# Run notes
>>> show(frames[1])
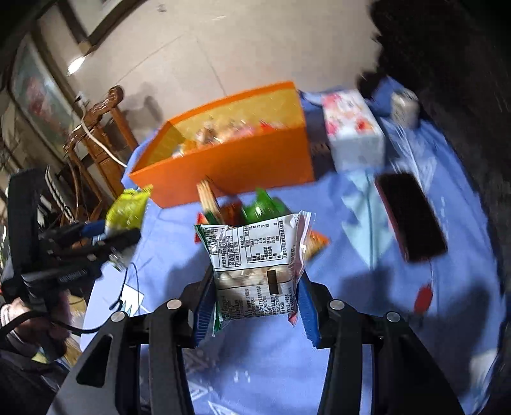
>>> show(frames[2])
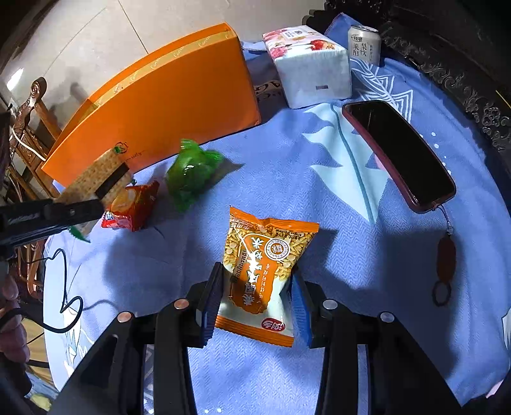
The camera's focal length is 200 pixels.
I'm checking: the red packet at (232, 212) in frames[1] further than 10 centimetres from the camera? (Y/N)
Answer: Y
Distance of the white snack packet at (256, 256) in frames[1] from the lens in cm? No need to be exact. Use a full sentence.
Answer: The distance from the camera to the white snack packet at (256, 256) in frames[1] is 11 centimetres.
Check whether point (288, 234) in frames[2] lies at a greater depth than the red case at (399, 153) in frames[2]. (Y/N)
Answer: N
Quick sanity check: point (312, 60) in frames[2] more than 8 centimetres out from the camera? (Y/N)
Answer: Y
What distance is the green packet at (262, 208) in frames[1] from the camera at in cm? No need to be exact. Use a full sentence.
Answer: The green packet at (262, 208) in frames[1] lies at roughly 28 centimetres from the camera.
